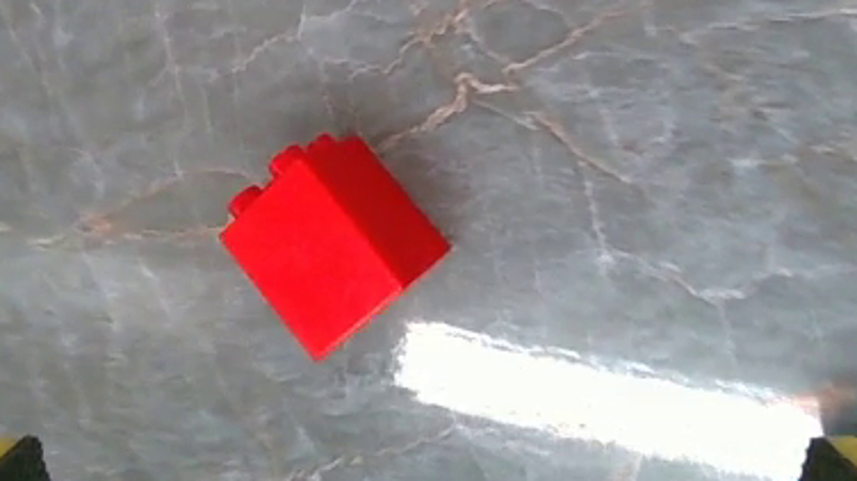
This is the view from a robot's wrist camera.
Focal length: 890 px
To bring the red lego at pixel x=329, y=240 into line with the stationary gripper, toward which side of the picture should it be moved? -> right
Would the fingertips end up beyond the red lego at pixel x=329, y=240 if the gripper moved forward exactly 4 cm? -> No.
